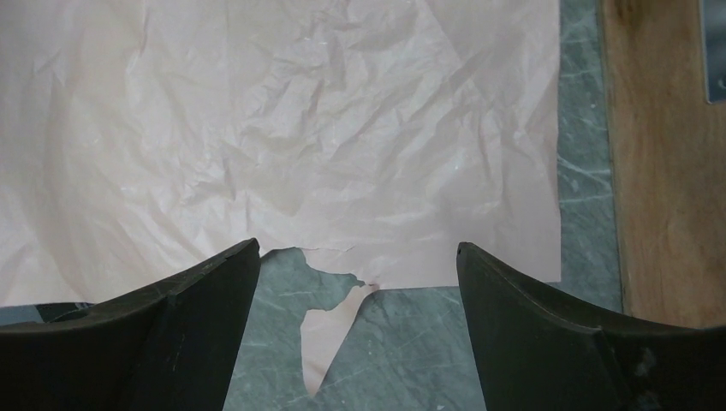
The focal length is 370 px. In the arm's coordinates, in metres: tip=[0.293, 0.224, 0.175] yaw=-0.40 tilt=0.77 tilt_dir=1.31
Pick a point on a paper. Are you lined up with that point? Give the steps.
Paper: pixel (331, 128)
Where the gripper would land, going straight down: (390, 205)
Offset right in the image ≈ -0.049 m
Offset up in the image ≈ 0.065 m
Image right, in the arm's axes = (cos(yaw), sin(yaw)) = (cos(-0.40), sin(-0.40)) = (0.921, -0.389)
Image up, in the arm's axes = (-sin(yaw), cos(yaw)) = (0.389, 0.921)
Move = offset right * image right + offset up * image up = -0.049 * (0.921, -0.389) + 0.065 * (0.389, 0.921) = (-0.020, 0.079) m
New position = tip + move = (0.293, 0.224) + (-0.020, 0.079) = (0.273, 0.303) m
Length of the move = sqrt((-0.020)^2 + 0.079^2) = 0.081 m
Lined up (within 0.02 m)? 0.081 >= 0.02, so no
